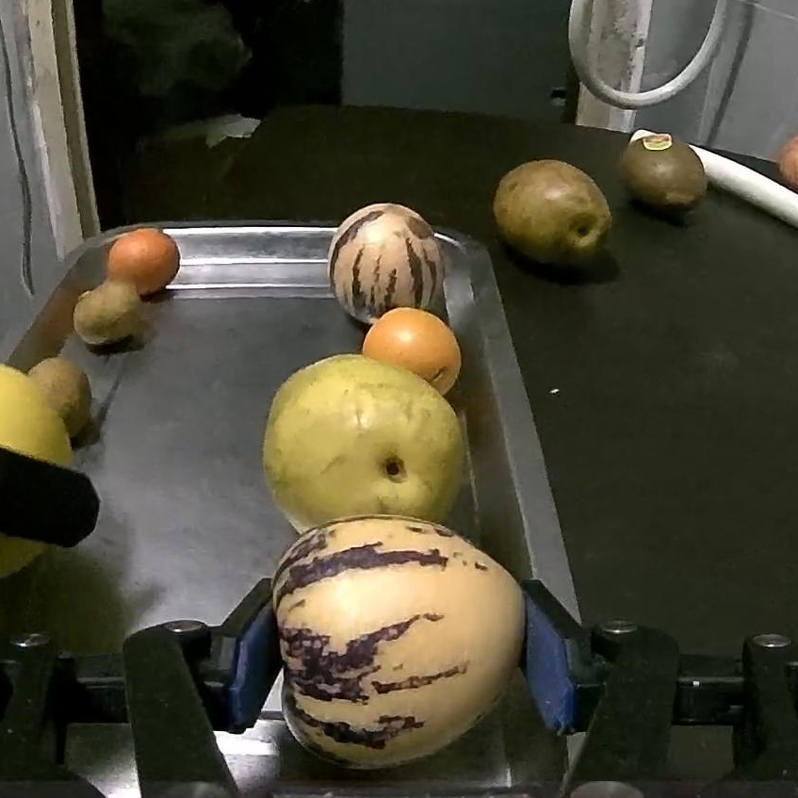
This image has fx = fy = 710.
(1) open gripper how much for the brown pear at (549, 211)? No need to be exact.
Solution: 6 cm.
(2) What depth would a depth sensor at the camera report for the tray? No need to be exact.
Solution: 24 cm.
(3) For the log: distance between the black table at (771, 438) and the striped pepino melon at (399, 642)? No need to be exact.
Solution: 21 cm.
